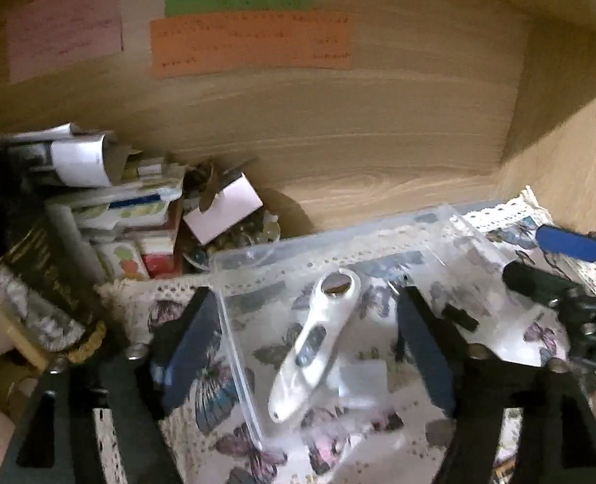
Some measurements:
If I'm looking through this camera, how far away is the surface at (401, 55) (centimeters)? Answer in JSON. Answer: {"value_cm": 28.6}
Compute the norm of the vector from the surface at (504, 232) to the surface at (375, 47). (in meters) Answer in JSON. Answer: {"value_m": 0.325}
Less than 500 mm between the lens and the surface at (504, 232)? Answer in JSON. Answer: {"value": true}
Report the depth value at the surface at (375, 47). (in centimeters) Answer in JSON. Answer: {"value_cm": 27.3}
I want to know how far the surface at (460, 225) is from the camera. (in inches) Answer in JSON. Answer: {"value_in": 15.4}
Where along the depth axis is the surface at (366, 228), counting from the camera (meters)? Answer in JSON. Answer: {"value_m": 0.296}
